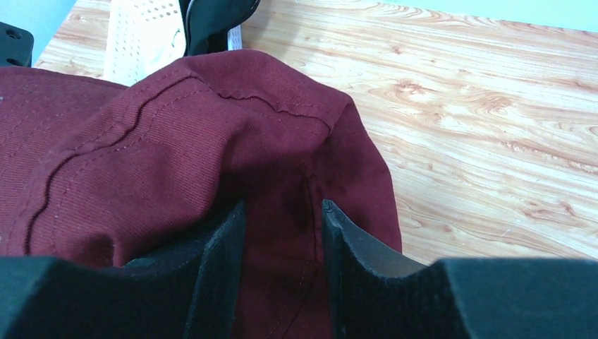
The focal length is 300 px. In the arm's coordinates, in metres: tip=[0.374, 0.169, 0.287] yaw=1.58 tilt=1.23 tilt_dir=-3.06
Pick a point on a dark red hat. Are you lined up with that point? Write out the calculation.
Dark red hat: pixel (176, 141)
Going straight down, the gripper lands at: (283, 207)
Error right in the image ≈ -0.024 m
Error up in the image ≈ 0.010 m
Image right, in the arm's axes = (cos(yaw), sin(yaw)) = (cos(1.58), sin(1.58)) = (-0.009, 1.000)
Image up, in the arm's axes = (-sin(yaw), cos(yaw)) = (-1.000, -0.009)
Move = error right × image right + error up × image up = -0.024 × (-0.009, 1.000) + 0.010 × (-1.000, -0.009) = (-0.010, -0.024) m
New position = tip + move = (0.374, 0.169) + (-0.010, -0.024) = (0.364, 0.145) m
Length of the move = √((-0.010)² + (-0.024)²) = 0.026 m
Lined up (within 0.02 m)? 0.026 ≥ 0.02, so no
